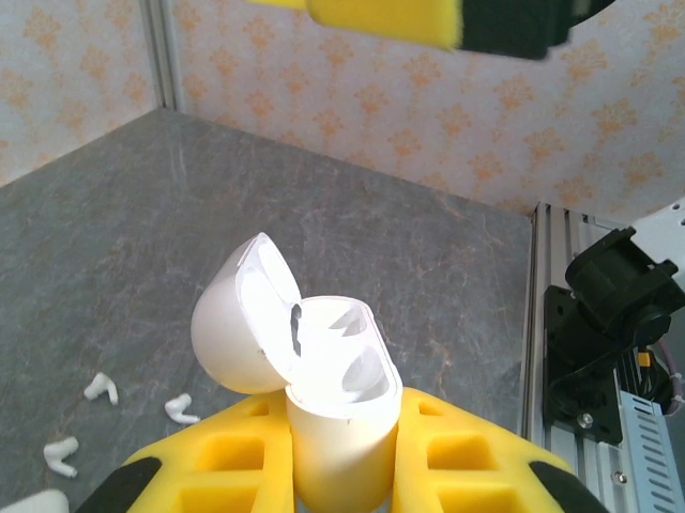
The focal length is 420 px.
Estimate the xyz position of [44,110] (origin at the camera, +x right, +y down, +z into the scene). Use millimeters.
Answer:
(-437, -219, 622)

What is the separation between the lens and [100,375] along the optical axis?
0.370m

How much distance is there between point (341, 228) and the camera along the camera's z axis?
1.932ft

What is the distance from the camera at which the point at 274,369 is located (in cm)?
6.5

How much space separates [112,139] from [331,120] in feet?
1.216

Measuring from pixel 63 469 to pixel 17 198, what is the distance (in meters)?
0.403

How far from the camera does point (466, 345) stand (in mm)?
460

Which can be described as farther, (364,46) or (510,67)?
(364,46)

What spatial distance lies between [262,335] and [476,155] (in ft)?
2.284

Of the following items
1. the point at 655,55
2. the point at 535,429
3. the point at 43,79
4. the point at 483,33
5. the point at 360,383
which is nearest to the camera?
the point at 360,383

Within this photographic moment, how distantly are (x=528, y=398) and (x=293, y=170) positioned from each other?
47.0 cm

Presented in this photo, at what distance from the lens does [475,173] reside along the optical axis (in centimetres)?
71.1

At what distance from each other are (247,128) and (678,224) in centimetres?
70.1

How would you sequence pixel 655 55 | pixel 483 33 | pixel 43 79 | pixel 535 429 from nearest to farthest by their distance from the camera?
1. pixel 483 33
2. pixel 535 429
3. pixel 655 55
4. pixel 43 79

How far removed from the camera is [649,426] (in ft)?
1.350

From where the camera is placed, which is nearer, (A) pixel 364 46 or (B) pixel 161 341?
(B) pixel 161 341

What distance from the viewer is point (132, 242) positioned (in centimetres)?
52.0

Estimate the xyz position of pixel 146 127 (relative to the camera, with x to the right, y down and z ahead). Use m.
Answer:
(-0.337, -0.229, 0.738)

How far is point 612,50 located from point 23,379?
76.5cm

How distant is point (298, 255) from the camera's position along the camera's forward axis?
53.7 cm

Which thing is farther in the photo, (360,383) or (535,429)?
(535,429)

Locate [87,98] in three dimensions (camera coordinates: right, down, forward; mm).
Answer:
(-410, -260, 683)

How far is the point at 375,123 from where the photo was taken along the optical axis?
0.724m
